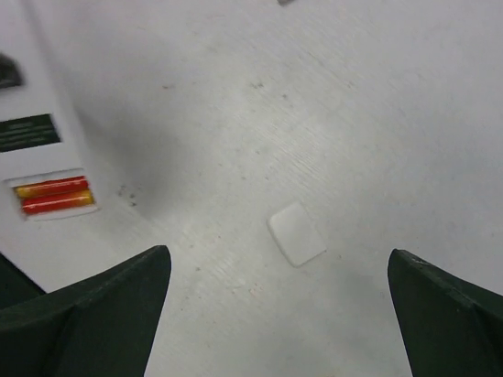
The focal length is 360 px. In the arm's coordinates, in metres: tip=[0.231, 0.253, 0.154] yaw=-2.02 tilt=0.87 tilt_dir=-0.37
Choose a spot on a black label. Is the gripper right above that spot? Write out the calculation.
Black label: pixel (33, 132)
Spot straight below the gripper: (297, 231)
Error right in the picture ≈ -0.143 m
Error up in the picture ≈ 0.061 m
Picture right, in the arm's axes = (cos(yaw), sin(yaw)) = (cos(-2.02), sin(-2.02)) = (-0.434, -0.901)
Picture up, in the arm's axes = (-sin(yaw), cos(yaw)) = (0.901, -0.434)
Move = error right × picture right + error up × picture up = -0.143 × (-0.434, -0.901) + 0.061 × (0.901, -0.434) = (0.117, 0.102) m
New position = tip + move = (0.231, 0.253) + (0.117, 0.102) = (0.348, 0.355) m
Length of the move = √(0.117² + 0.102²) = 0.155 m
Lined up (within 0.02 m)? 0.155 ≥ 0.02, so no
